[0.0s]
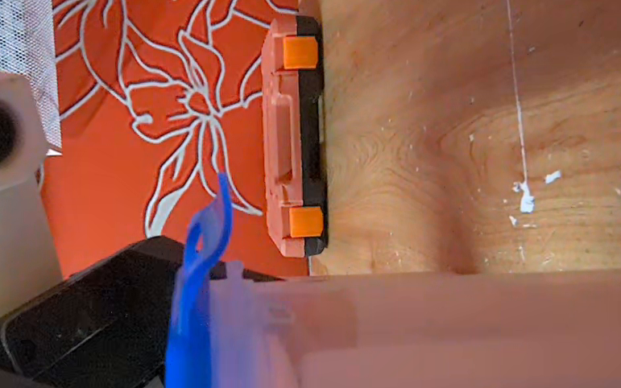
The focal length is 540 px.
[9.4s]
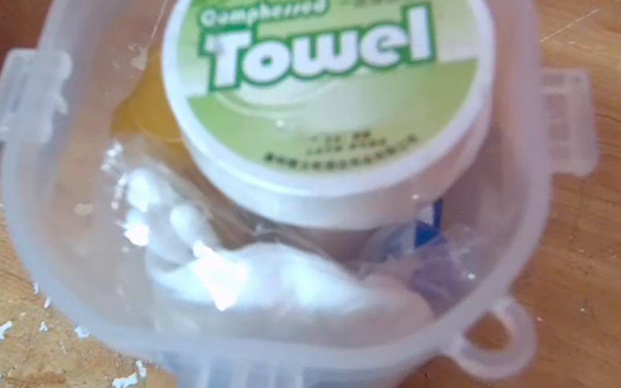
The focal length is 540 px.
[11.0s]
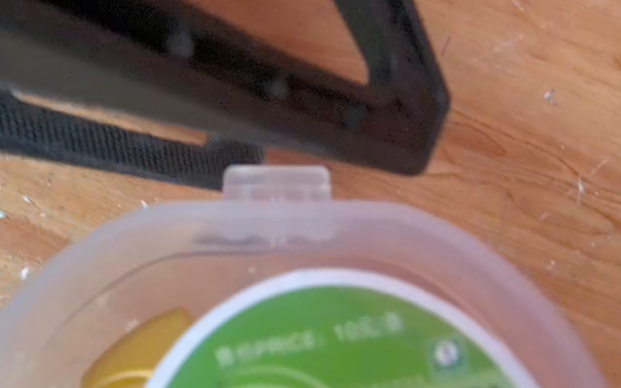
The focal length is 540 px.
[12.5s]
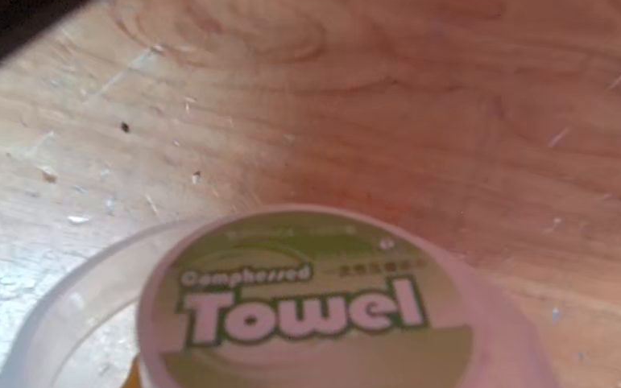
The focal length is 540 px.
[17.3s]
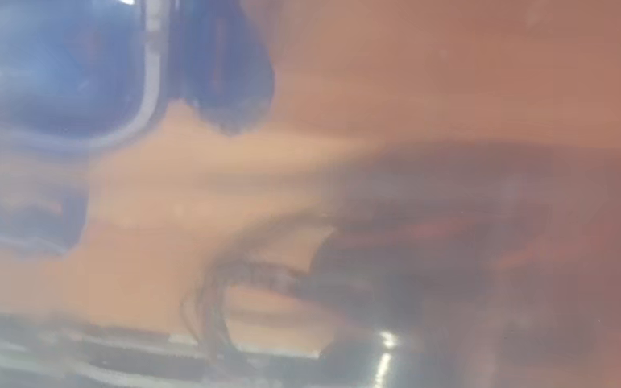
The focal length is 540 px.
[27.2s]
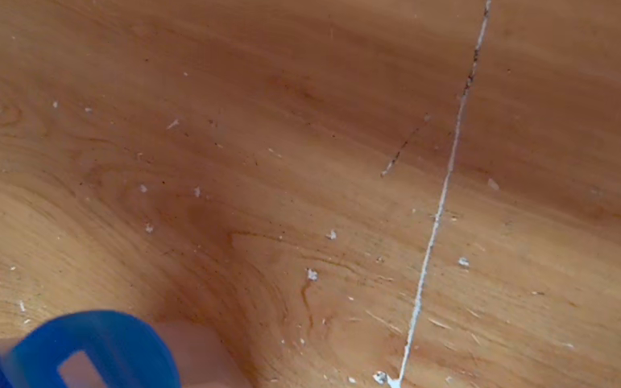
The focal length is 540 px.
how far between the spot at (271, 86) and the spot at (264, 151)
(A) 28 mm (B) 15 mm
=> A
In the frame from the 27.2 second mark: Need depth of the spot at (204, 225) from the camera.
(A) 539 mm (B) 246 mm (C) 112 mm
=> B
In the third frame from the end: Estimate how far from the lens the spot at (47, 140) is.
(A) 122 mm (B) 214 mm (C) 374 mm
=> A
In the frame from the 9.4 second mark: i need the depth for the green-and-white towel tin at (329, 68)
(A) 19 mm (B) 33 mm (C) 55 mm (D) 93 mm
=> D
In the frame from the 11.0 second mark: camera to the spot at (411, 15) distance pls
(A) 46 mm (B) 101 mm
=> B
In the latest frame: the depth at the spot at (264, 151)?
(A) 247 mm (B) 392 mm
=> A
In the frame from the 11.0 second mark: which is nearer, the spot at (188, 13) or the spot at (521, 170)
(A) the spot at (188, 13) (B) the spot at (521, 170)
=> A
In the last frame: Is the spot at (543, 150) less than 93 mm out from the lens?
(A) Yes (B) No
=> B
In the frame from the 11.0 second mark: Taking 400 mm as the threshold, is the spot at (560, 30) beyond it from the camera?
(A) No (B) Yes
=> A
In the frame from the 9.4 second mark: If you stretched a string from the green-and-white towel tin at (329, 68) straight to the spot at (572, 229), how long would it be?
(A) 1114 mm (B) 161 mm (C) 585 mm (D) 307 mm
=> B
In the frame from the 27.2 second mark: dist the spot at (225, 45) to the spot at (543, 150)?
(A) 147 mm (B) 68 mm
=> A
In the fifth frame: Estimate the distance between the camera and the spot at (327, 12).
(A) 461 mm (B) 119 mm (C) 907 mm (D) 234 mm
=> B
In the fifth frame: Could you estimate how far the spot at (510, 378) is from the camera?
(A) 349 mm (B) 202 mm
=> B
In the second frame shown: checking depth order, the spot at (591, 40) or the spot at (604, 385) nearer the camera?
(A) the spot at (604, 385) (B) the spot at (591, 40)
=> A
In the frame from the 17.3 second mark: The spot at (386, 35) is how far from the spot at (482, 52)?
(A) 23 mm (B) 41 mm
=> A
